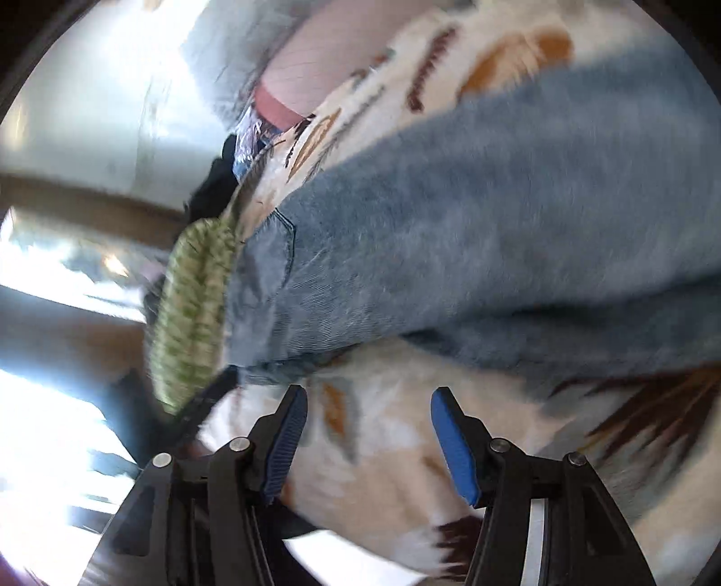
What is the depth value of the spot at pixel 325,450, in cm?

21.3

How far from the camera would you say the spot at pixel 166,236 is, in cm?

107.1

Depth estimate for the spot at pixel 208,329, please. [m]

0.555

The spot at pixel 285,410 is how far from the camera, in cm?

9.6

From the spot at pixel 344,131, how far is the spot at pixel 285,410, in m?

0.407

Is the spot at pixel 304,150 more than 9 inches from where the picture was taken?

yes

